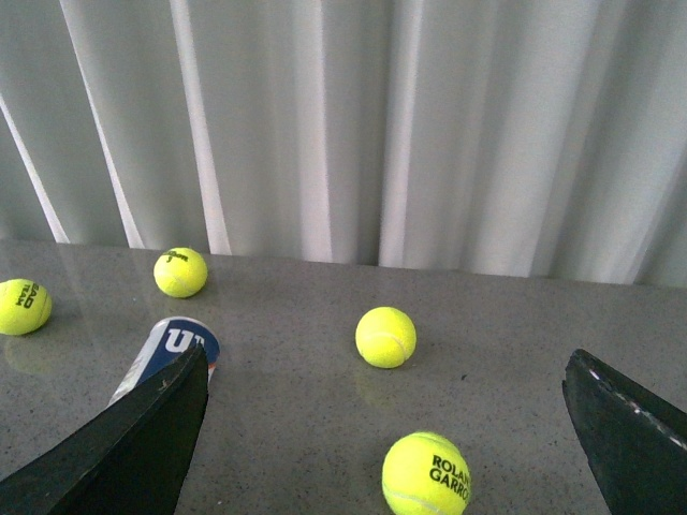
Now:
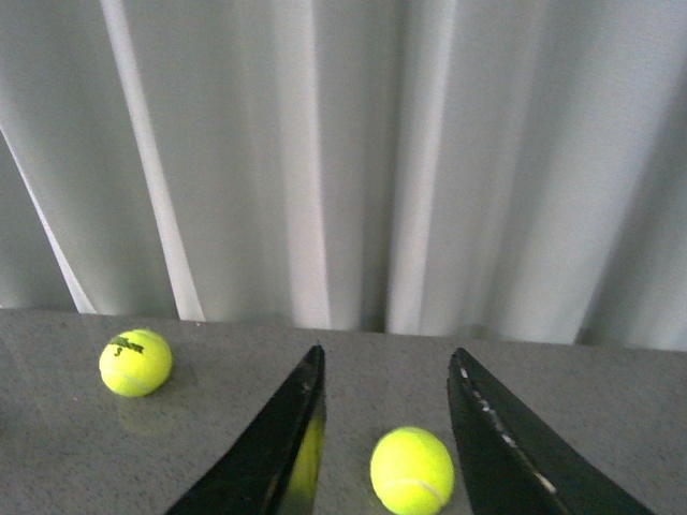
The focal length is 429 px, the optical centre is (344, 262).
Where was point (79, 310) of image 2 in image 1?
[130, 245]
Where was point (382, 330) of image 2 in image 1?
[375, 264]
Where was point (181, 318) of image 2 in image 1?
[212, 252]
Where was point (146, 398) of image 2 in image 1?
[187, 300]
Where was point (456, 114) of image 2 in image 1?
[426, 82]
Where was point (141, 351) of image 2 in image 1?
[186, 260]
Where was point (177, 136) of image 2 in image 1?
[219, 98]
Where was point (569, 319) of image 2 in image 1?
[523, 254]
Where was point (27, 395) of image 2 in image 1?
[97, 296]
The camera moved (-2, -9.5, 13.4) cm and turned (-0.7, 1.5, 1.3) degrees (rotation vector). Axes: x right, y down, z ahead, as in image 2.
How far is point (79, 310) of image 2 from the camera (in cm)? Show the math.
Match in image 1: (130, 245)
Lens distortion: small
Corrected for the turn = (130, 245) rotated by (0.7, -1.5, -1.3) degrees = (115, 245)
Parallax in y = 245 − 310 = -65 px
Pixels from centre = 245 − 262 = -17 px
Depth = (focal length × move down − pixels from centre × move ahead) / parallax = (429 × (-9.5) − (-17) × 13.4) / (-65) = (-4075.5 − (-227.8)) / (-65) = -3847.7 / (-65) = 59.2 cm
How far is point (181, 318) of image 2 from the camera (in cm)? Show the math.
Match in image 1: (212, 252)
Lens distortion: small
Corrected for the turn = (212, 252) rotated by (0.7, -1.5, -1.3) degrees = (199, 250)
Parallax in y = 250 − 318 = -68 px
Pixels from centre = 250 − 262 = -12 px
Depth = (focal length × move down − pixels from centre × move ahead) / parallax = (429 × (-9.5) − (-12) × 13.4) / (-68) = (-4075.5 − (-160.8)) / (-68) = -3914.7 / (-68) = 57.6 cm
